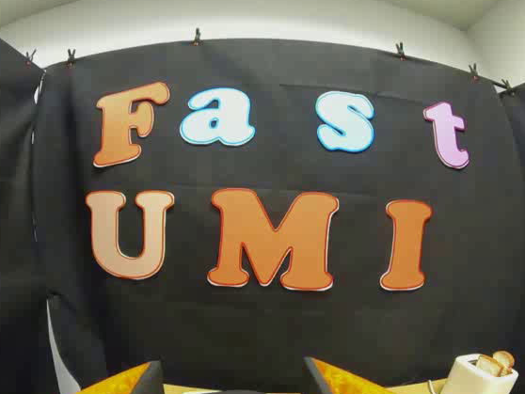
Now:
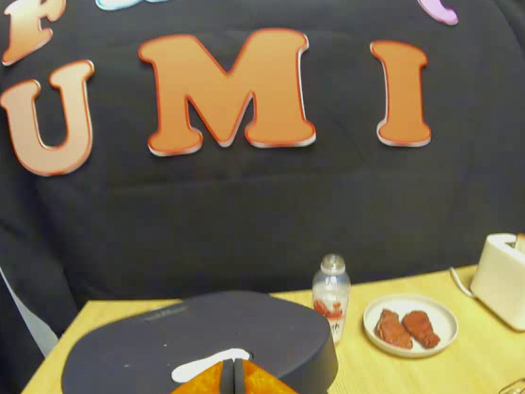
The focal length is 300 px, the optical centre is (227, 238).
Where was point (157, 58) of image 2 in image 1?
[224, 206]
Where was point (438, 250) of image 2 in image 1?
[418, 366]
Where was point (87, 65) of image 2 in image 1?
[169, 197]
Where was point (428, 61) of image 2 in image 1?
[432, 213]
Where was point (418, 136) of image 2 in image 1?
[413, 283]
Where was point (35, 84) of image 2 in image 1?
[121, 196]
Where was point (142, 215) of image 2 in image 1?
[190, 323]
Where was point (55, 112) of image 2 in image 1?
[135, 227]
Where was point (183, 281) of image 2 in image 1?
[207, 376]
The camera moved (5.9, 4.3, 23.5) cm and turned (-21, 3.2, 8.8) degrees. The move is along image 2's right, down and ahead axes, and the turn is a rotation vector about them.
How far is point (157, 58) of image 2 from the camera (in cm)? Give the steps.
Same point in image 1: (224, 206)
Lens distortion: too large to triangulate
Depth by eye ≈ 52.1 cm
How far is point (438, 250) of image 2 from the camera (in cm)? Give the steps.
Same point in image 1: (418, 366)
Lens distortion: too large to triangulate
Depth by eye ≈ 69.9 cm
